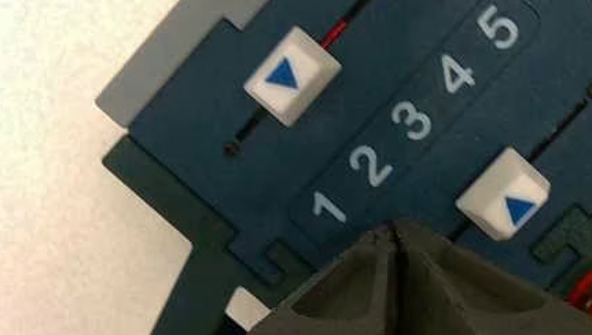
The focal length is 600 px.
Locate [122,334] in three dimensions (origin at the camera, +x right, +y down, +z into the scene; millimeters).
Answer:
(-69, 68, 252)

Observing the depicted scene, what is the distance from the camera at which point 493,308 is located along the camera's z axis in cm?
9.1

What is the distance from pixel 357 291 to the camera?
0.10 m

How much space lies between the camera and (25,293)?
25.2cm

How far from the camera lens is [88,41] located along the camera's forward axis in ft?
0.76

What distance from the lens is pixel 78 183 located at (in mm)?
242

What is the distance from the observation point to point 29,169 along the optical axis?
242 millimetres

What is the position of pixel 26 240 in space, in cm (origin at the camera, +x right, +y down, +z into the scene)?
(-10.6, 2.9, 24.8)

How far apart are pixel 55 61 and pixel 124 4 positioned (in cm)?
3.4

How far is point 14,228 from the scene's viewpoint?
248 mm

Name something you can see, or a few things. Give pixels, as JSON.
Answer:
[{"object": "slider panel", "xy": [378, 87]}]

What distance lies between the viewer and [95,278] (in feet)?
0.81
